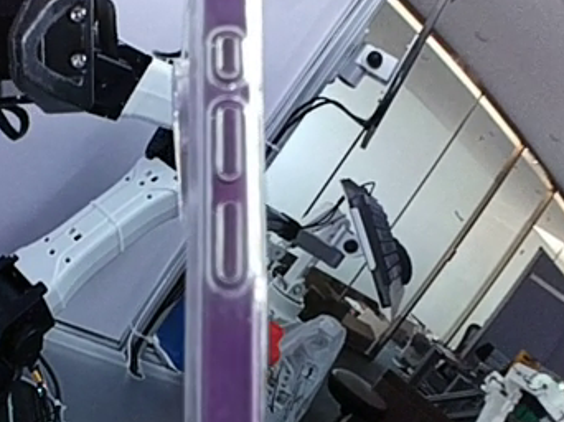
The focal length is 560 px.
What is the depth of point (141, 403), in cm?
76.0
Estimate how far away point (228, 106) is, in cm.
7.7
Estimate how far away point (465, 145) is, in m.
4.65
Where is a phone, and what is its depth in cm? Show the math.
Location: (220, 142)
Endpoints: (187, 308), (266, 307)
Size in the image = sqrt((266 - 187)**2 + (308 - 307)**2) = 79 px
Physical size ~ 1.0 cm
Depth = focal length * physical size / size in the image = 560 * 1.0 / 79 = 7.1 cm
